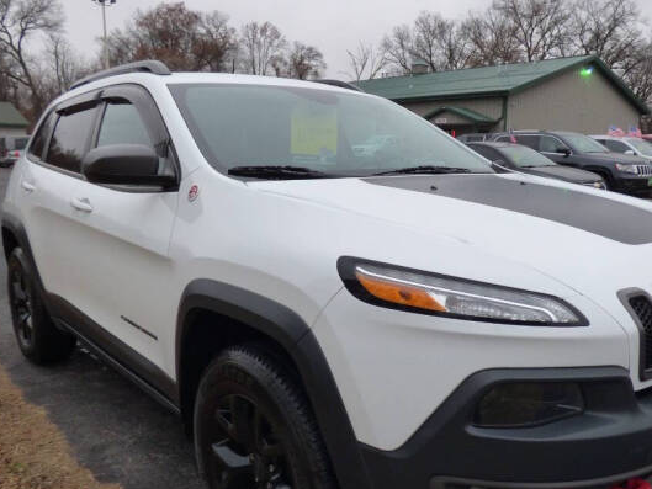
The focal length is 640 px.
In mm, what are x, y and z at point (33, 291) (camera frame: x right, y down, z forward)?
(-1742, 288, 3962)

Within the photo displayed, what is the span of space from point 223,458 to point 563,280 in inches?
51.4

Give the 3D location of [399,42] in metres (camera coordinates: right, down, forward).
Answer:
(7.13, -19.14, 61.85)

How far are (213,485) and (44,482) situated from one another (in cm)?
96

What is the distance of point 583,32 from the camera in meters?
54.2

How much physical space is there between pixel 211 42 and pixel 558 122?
123 feet

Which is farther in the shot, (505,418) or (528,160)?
(528,160)

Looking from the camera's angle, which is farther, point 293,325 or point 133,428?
point 133,428

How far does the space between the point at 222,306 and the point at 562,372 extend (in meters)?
1.07

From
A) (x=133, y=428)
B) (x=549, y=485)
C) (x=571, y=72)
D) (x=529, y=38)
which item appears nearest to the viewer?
(x=549, y=485)

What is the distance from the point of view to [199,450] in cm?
233

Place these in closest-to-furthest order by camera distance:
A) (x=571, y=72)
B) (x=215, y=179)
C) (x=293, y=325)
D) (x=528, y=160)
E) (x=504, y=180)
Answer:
(x=293, y=325) < (x=215, y=179) < (x=504, y=180) < (x=528, y=160) < (x=571, y=72)

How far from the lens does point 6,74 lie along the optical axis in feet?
205

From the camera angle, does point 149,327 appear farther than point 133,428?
No

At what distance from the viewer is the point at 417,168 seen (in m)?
2.82

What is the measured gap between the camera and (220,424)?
2209 mm

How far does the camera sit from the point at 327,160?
2.65 meters

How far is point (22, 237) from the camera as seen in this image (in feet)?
13.3

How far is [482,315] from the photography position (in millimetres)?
1523

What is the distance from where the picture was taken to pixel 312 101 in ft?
10.1

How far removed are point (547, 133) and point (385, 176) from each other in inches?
585

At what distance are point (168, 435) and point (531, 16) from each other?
58.7 metres

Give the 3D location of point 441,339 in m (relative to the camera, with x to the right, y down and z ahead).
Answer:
(0.28, 0.23, 1.51)
